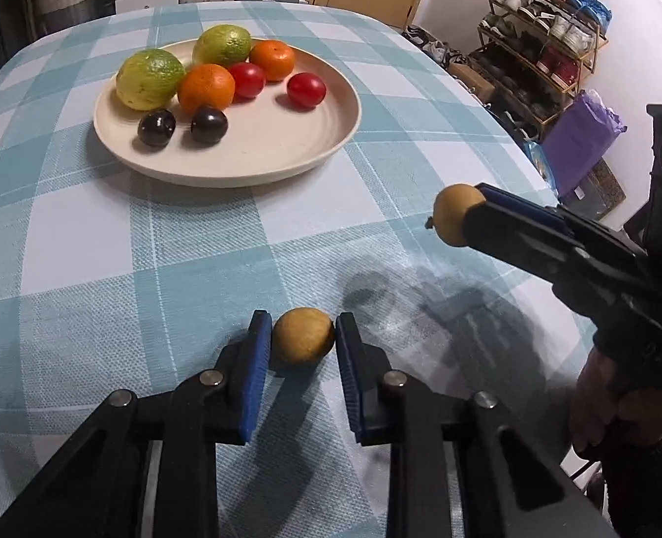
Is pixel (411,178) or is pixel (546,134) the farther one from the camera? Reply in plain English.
Pixel (546,134) lies farther out.
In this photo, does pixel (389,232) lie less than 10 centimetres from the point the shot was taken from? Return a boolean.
false
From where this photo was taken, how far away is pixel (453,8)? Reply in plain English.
The camera is 149.1 centimetres from pixel (453,8).
